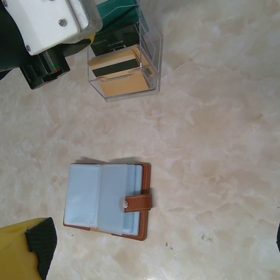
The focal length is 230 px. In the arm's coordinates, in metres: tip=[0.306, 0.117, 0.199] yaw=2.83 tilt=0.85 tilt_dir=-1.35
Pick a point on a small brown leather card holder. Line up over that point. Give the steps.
Small brown leather card holder: pixel (144, 217)
Going straight down, the gripper lands at: (251, 210)
Gap right in the image ≈ -0.138 m
Gap up in the image ≈ -0.009 m
Image right, in the arm's axes = (cos(yaw), sin(yaw)) = (cos(2.83), sin(2.83)) = (-0.952, 0.307)
Image up, in the arm's axes = (-sin(yaw), cos(yaw)) = (-0.307, -0.952)
Move = gap right × image right + gap up × image up = -0.138 × (-0.952, 0.307) + (-0.009) × (-0.307, -0.952) = (0.134, -0.034) m
Goal = tip + move = (0.306, 0.117) + (0.134, -0.034) = (0.440, 0.083) m
Length of the move = √(0.134² + (-0.034)²) = 0.138 m
Already lined up (within 0.02 m)? 0.138 ≥ 0.02, so no
